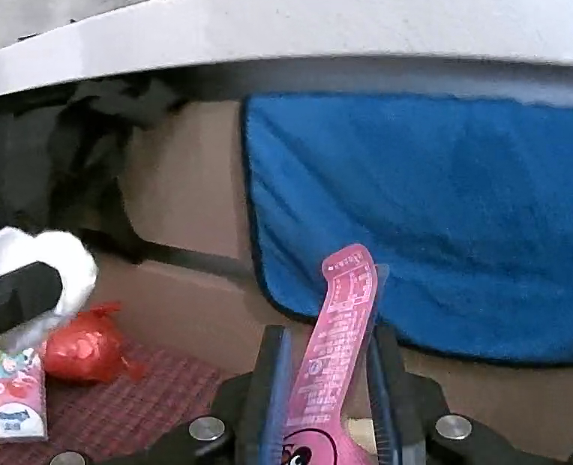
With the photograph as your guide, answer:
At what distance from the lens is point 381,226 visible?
289 mm

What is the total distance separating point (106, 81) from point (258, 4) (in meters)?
0.156

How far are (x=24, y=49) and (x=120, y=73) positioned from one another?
159 millimetres

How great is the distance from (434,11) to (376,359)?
7.63 inches

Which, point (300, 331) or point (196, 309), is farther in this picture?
point (196, 309)

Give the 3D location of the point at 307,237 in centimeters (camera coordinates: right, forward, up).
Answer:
(1.4, 31.3, -0.3)

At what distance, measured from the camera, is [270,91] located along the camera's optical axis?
0.312 m

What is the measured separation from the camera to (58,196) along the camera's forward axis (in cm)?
33.8

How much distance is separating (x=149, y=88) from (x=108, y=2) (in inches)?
39.12

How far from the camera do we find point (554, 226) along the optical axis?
0.234 meters

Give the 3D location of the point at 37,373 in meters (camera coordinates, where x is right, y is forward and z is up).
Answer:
(-0.230, 0.364, -0.129)

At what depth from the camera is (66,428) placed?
0.355 meters

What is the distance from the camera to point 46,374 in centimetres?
38.5

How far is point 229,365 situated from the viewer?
0.427 m

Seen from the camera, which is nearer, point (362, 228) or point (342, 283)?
point (342, 283)

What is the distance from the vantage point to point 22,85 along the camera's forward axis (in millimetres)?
412

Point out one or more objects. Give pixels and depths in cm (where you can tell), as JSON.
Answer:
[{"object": "flat pink snack pouch", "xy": [323, 431]}, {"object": "pink carton", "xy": [18, 406], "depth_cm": 33.4}]

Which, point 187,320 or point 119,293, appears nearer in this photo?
point 187,320
